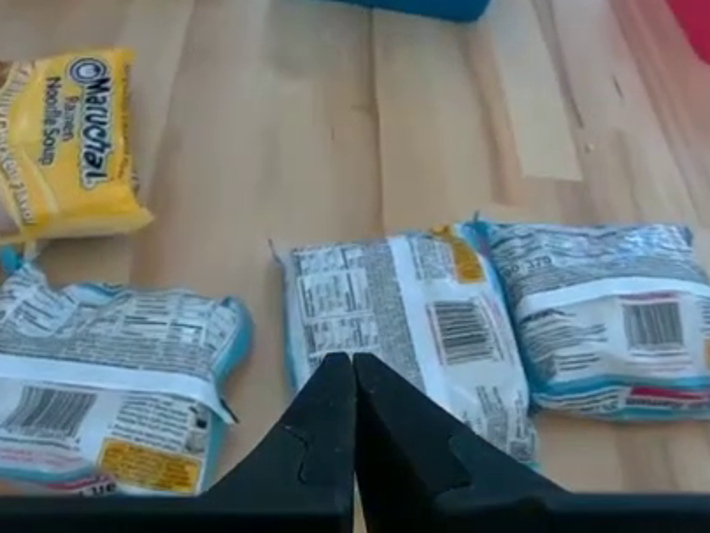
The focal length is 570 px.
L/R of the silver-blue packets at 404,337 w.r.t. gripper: right
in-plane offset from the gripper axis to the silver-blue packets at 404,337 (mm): right by 34 / down by 59
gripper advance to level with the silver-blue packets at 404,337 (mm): 132
